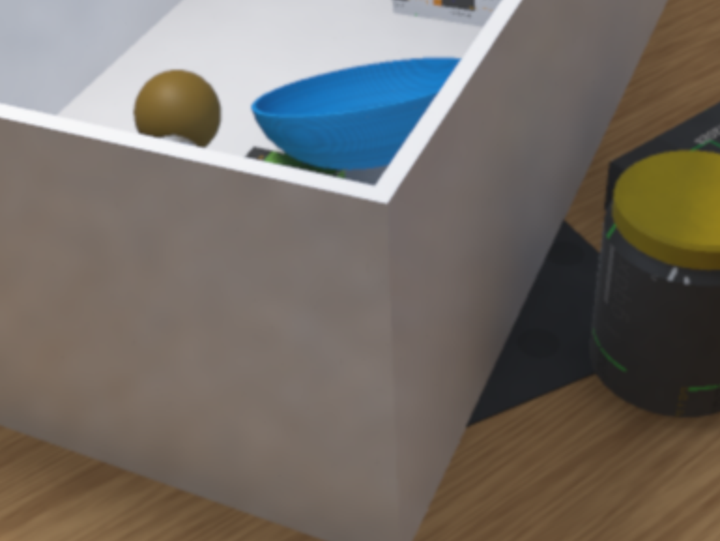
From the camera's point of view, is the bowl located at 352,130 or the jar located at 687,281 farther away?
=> Probably the bowl.
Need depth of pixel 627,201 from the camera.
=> 57.3 cm.
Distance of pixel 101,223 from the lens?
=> The camera is 49.0 cm from pixel 101,223.
